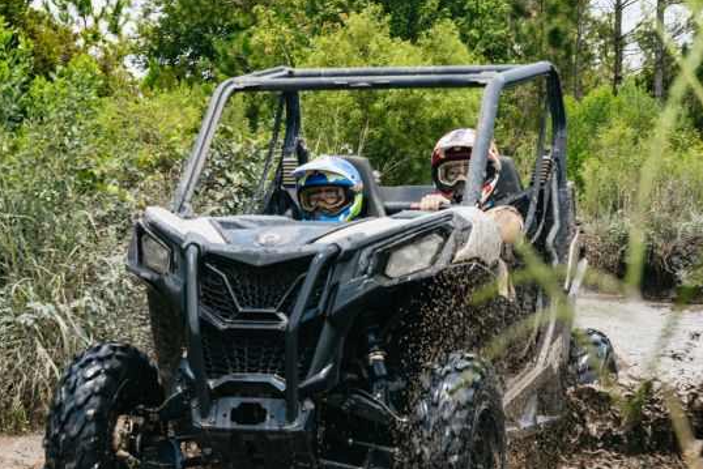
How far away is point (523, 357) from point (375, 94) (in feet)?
42.7

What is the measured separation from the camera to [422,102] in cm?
1931

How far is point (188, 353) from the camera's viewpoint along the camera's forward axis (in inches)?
200

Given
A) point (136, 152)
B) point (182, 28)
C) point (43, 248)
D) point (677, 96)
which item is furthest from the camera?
point (182, 28)

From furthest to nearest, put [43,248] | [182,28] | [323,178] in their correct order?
[182,28], [43,248], [323,178]

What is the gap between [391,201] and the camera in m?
6.77

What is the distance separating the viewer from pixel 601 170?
20.0 m

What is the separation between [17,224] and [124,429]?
9.20ft

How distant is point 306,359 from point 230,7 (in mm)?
39538

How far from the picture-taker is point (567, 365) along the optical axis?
23.1ft

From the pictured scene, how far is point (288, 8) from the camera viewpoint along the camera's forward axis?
3573cm

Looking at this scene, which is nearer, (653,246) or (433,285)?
(433,285)

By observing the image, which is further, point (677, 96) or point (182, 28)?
point (182, 28)

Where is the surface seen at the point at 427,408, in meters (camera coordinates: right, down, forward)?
(0.28, 0.63, 4.99)

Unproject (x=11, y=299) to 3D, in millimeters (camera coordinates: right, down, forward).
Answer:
(-1952, 374, 7915)

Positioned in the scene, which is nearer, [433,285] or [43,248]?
[433,285]

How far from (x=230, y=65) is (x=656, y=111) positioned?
17630 millimetres

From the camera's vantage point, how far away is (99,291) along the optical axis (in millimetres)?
8257

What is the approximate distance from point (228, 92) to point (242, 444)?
73.5 inches

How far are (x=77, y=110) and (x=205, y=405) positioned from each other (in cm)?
426

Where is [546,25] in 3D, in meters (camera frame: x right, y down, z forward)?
(4.47, -4.78, 32.15)

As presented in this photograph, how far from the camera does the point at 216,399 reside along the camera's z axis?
16.6 feet

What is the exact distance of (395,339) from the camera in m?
5.46
